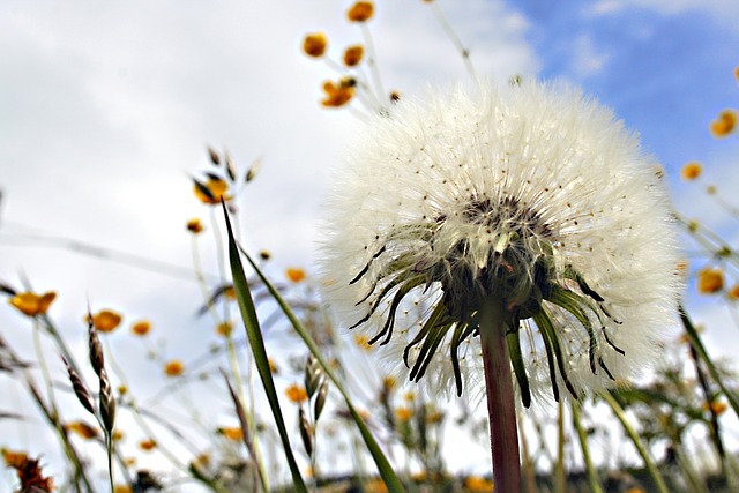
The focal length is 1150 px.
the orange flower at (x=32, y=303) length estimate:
0.8 inches
